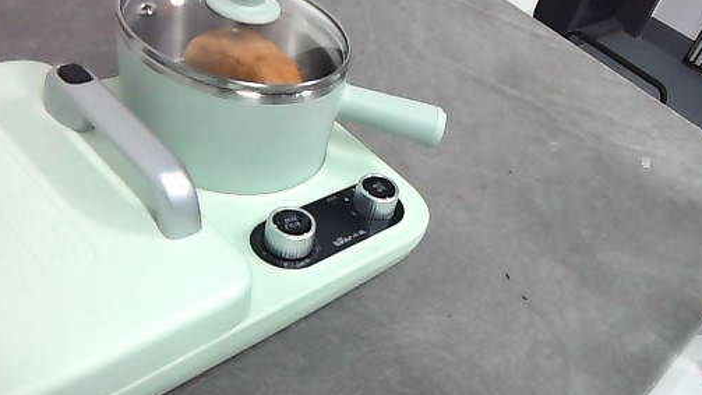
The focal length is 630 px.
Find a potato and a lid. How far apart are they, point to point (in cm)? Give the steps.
Potato: pixel (242, 59), depth ≈ 42.9 cm
Lid: pixel (233, 21), depth ≈ 42.3 cm
Gap in the image plane ≈ 2.4 cm
Depth gap = 42.9 − 42.3 = 0.6 cm
Distance = √(gap in the image plane² + depth gap²) = √(2.4² + 0.6²) = 2.5 cm
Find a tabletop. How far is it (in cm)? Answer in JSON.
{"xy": [549, 250], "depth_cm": 61.8}
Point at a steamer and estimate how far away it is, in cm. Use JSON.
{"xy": [236, 130], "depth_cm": 41.6}
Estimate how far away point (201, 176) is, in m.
0.45
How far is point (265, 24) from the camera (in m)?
0.43
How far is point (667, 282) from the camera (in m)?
0.64
